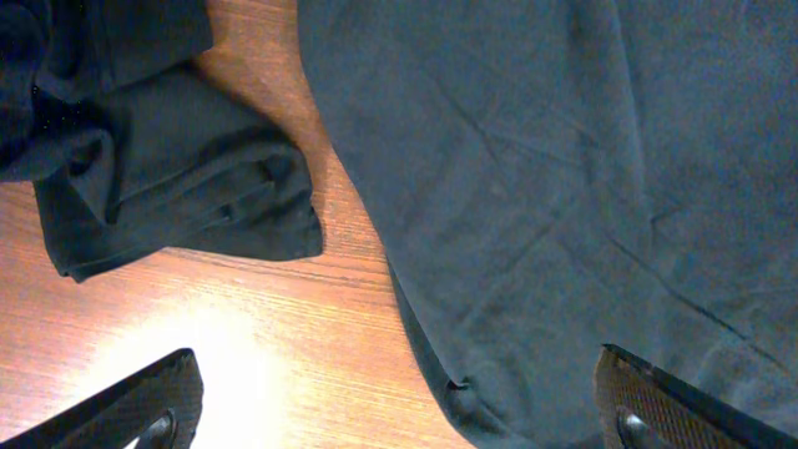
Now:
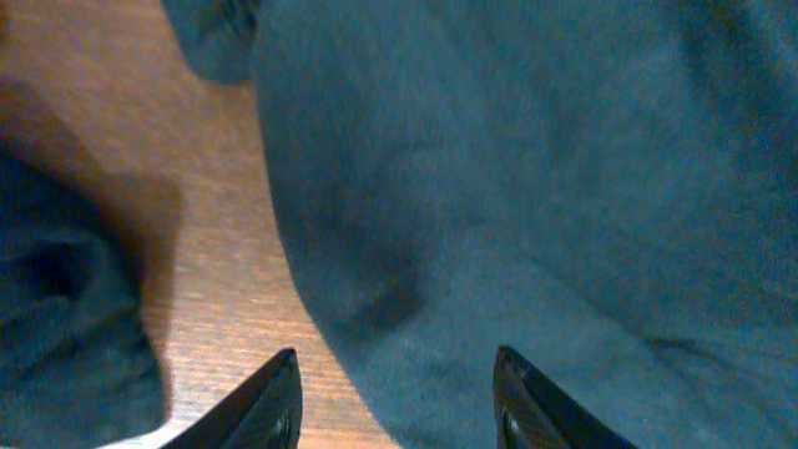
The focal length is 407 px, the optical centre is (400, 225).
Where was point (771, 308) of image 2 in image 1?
[667, 211]
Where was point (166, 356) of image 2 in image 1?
[323, 217]
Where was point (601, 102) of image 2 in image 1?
[583, 82]
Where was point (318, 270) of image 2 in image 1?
[408, 175]
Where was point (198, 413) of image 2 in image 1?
[341, 248]
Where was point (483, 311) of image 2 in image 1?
[498, 202]
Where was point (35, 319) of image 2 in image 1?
[261, 193]
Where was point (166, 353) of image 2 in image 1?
[323, 216]
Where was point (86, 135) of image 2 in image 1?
[276, 91]
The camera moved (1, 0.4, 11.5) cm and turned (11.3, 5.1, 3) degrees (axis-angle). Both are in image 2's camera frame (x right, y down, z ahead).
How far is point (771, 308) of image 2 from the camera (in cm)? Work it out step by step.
Same point in image 1: (667, 211)
Lens distortion: small
With the camera's turn undone = (667, 211) rotated by (-11.3, -5.1, -3) degrees = (621, 278)
Shift in x = 621 - 771 = -150 px
Pixels from centre = 621 - 400 = 221 px
Depth = (focal length × move right - pixels from centre × move ahead) / shift = (407 × 1 - 221 × 11.5) / (-150) = (407 - 2541.5) / (-150) = -2134.5 / (-150) = 14.2 cm
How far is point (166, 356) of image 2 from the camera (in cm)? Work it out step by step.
Same point in image 1: (323, 217)
Lens distortion: small
With the camera's turn undone = (323, 217) rotated by (-11.3, -5.1, -3) degrees = (285, 304)
Shift in x = 285 - 166 = 119 px
Pixels from centre = 285 - 400 = -115 px
Depth = (focal length × move right - pixels from centre × move ahead) / shift = (407 × 1 - (-115) × 11.5) / 119 = (407 - (-1322.5)) / 119 = 1729.5 / 119 = 14.5 cm
